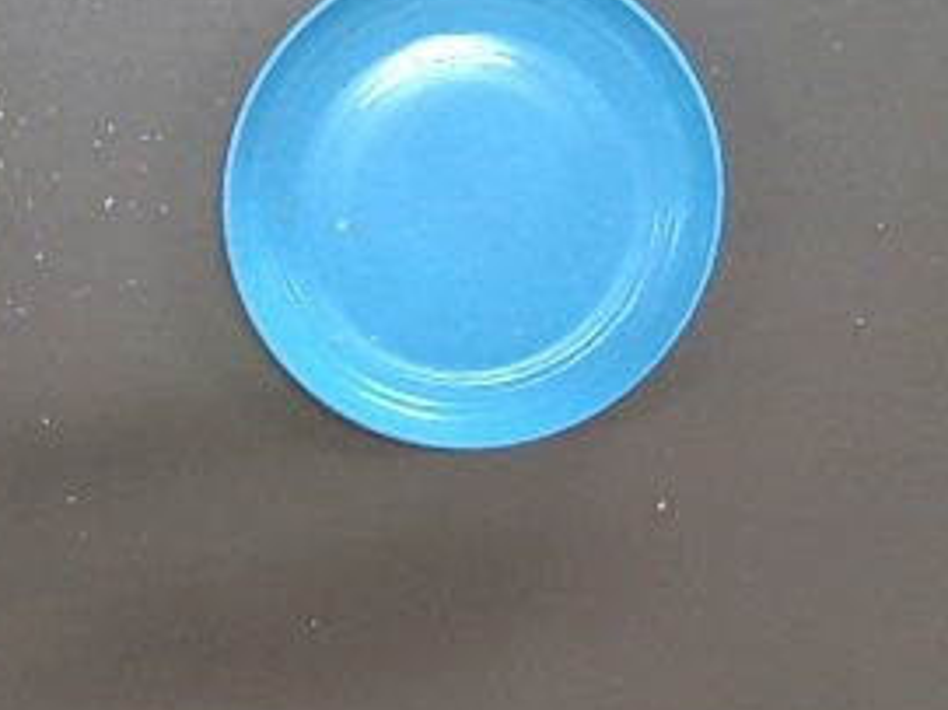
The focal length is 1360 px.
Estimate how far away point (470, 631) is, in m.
0.601
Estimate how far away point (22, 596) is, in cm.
59.3
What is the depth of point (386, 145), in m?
0.544
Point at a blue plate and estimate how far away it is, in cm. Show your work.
Location: (477, 155)
Opposite edges: (225, 197), (722, 197)
Span in pixels = 722 - 225 = 497 px
True span: about 19.7 cm
Distance from the camera = focal length * true span / span in pixels = 1360 * 19.7 / 497 = 53.9 cm
